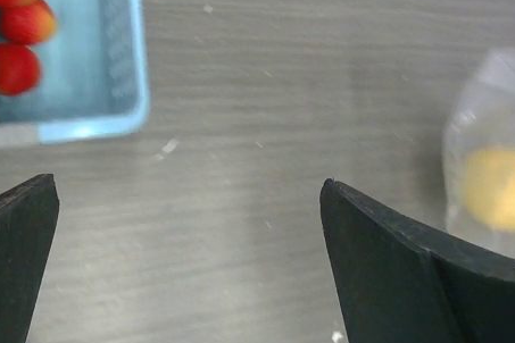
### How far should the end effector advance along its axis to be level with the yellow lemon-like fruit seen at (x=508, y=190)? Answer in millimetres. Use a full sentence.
To be level with the yellow lemon-like fruit seen at (x=508, y=190), the gripper must still advance 115 mm.

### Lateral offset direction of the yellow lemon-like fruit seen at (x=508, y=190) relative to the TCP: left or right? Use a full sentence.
With respect to the fingers, the yellow lemon-like fruit seen at (x=508, y=190) is located on the right.

